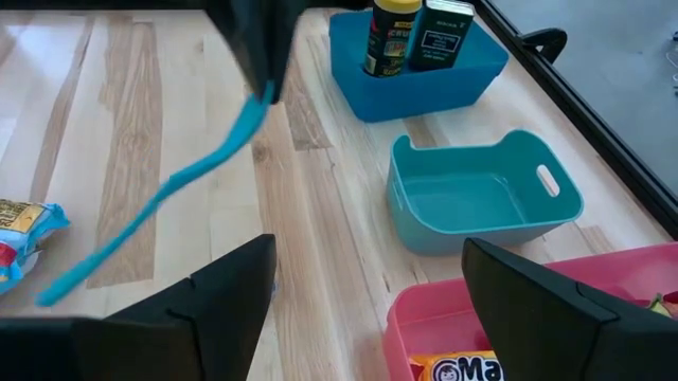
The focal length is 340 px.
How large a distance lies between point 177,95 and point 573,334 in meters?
0.414

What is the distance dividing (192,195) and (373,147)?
0.618 ft

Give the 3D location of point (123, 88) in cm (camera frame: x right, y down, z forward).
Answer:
(-24.1, -11.5, 38.0)

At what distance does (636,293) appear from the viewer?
0.934 feet

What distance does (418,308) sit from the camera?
9.63 inches

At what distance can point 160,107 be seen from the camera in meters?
0.371

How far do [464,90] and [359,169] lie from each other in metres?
0.167

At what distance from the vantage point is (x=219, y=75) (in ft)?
1.351

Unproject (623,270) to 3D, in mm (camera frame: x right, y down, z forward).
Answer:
(224, 62, 269)

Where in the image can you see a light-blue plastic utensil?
[170, 191]

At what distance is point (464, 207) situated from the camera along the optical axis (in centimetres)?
33.9

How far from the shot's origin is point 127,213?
0.965ft

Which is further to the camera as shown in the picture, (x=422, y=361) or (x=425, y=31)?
(x=425, y=31)

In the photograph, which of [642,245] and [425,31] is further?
[425,31]

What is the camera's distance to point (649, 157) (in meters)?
1.779

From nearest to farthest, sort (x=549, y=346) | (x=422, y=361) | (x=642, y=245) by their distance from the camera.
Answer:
1. (x=549, y=346)
2. (x=422, y=361)
3. (x=642, y=245)

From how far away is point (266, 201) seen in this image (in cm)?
31.8

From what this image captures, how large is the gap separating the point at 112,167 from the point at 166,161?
47mm
